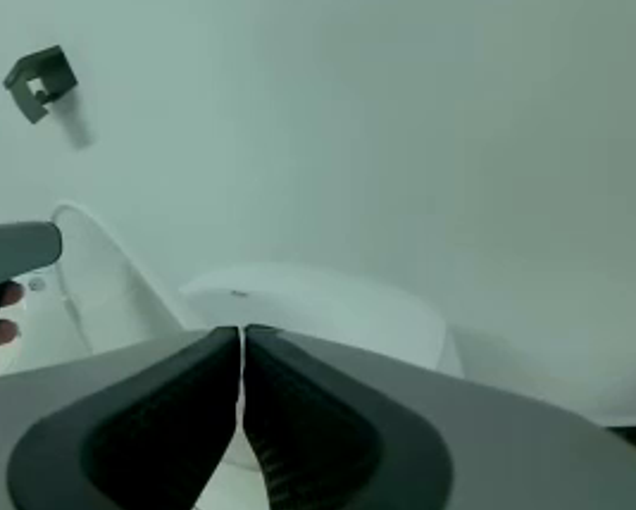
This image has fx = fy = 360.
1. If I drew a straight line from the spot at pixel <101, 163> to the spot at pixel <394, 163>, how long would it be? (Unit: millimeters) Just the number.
708
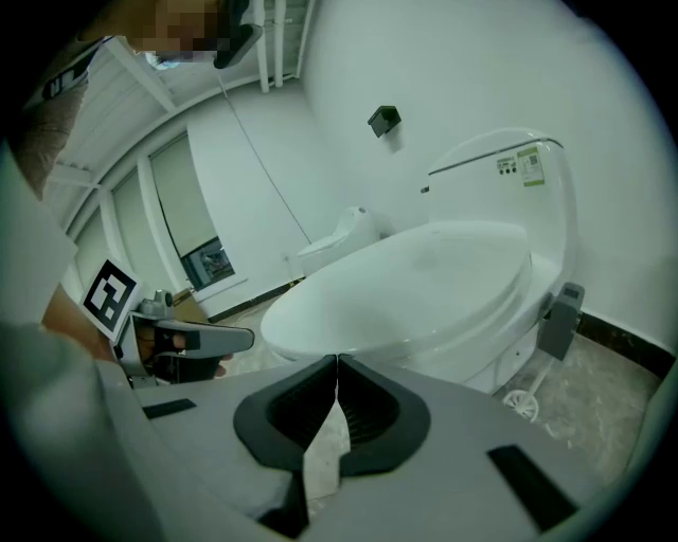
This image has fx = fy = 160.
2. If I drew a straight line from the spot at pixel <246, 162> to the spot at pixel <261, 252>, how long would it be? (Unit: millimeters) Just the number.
1061
